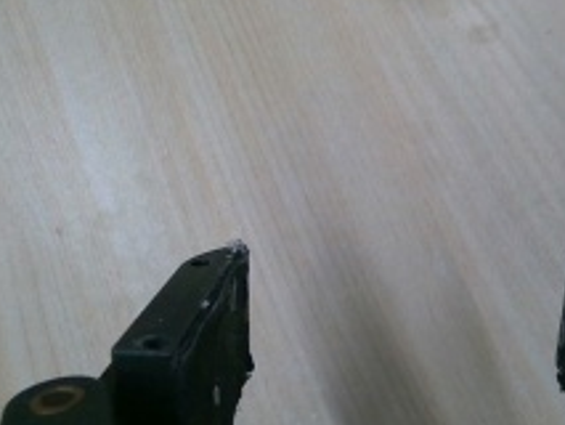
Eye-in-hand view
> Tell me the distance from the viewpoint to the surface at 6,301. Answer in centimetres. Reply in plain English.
It's 15.1 centimeters away.
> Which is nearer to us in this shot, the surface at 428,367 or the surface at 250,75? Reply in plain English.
The surface at 428,367 is in front.
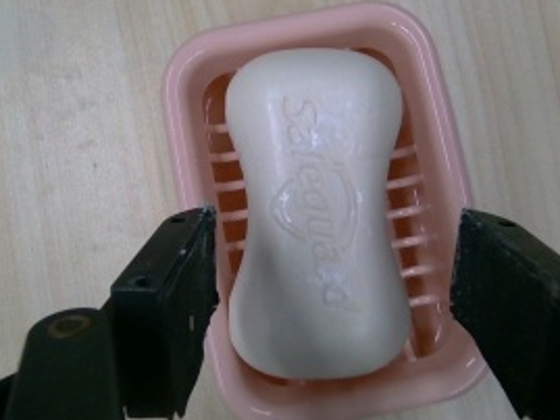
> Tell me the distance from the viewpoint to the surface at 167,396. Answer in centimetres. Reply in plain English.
It's 7.3 centimeters away.
